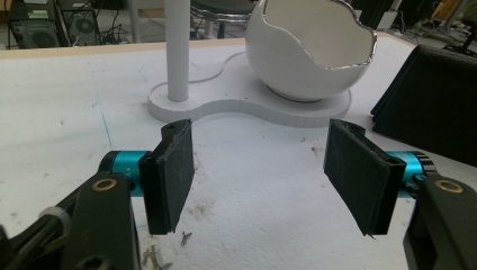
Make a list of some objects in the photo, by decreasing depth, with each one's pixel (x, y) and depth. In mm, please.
1. black computer tower: [79, 17], 1285 mm
2. black computer tower: [32, 25], 1063 mm
3. white wavy base stand: [230, 86], 281 mm
4. white ceramic bowl: [302, 50], 211 mm

